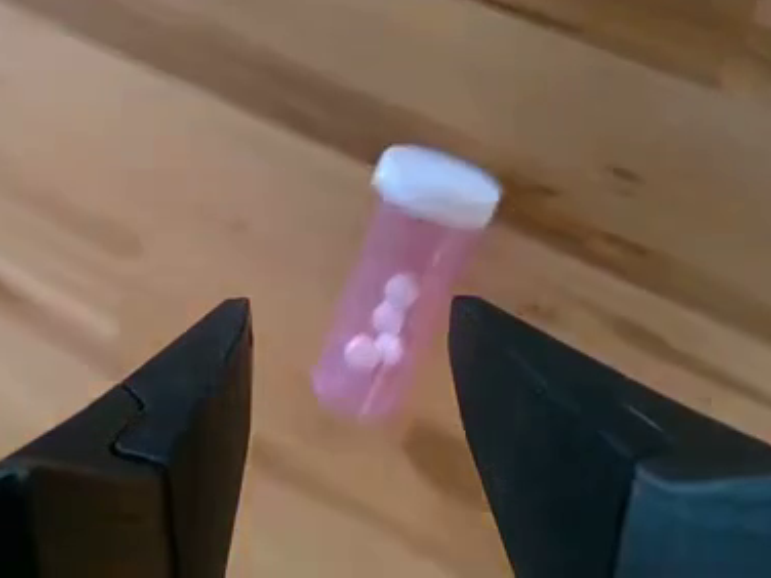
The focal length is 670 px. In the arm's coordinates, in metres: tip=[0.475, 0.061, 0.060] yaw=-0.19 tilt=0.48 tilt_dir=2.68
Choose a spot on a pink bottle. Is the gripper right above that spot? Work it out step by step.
Pink bottle: pixel (437, 191)
Going straight down, the gripper lands at: (450, 237)
Offset right in the image ≈ -0.001 m
Offset up in the image ≈ 0.012 m
Image right, in the arm's axes = (cos(yaw), sin(yaw)) = (cos(-0.19), sin(-0.19)) = (0.982, -0.189)
Image up, in the arm's axes = (-sin(yaw), cos(yaw)) = (0.189, 0.982)
Move = offset right × image right + offset up × image up = -0.001 × (0.982, -0.189) + 0.012 × (0.189, 0.982) = (0.001, 0.012) m
Goal = tip + move = (0.475, 0.061) + (0.001, 0.012) = (0.476, 0.073) m
Length of the move = √(0.001² + 0.012²) = 0.012 m
Lined up (within 0.02 m)? 0.012 < 0.02, so yes
